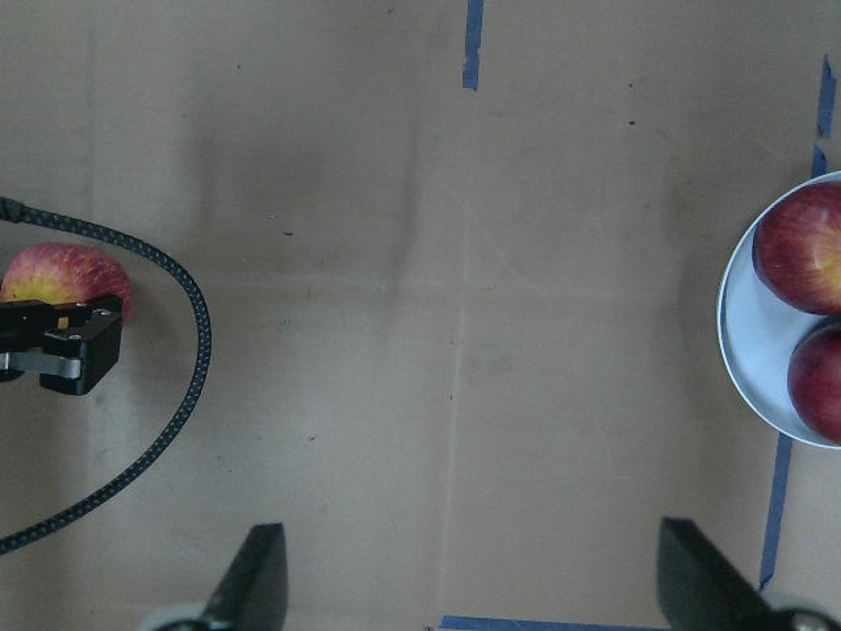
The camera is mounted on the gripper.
> Direction in the image for moving the plate at (760, 329) to the dark apple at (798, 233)? Answer up or down. Return JSON.
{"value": "up"}
> Name the horizontal side of the dark apple, as seen in the picture, where the gripper is. Return JSON.
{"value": "left"}
> What horizontal direction in the frame should the plate at (760, 329) be shifted so that it lines up with the gripper? Return JSON.
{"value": "left"}
